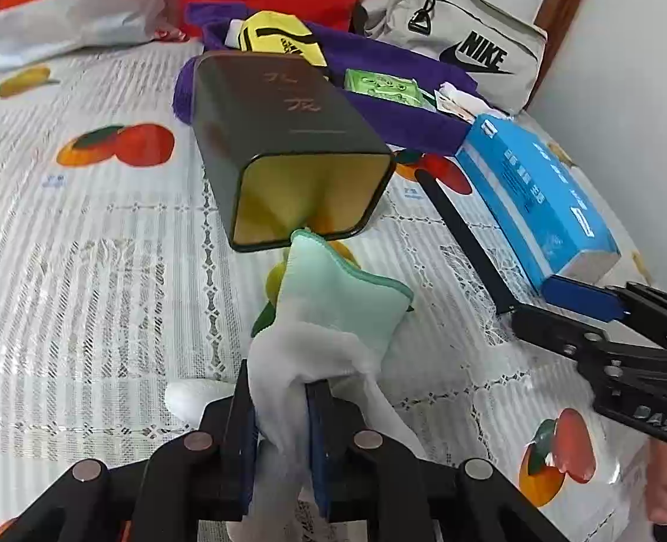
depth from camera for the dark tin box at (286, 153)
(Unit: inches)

roughly 5.6 in

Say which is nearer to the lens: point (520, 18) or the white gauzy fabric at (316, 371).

the white gauzy fabric at (316, 371)

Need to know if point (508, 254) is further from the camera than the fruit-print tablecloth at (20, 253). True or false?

true

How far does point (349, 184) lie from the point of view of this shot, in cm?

roughly 17.4 cm

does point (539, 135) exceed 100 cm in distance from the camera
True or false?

false

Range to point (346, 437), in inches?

roughly 3.1 in

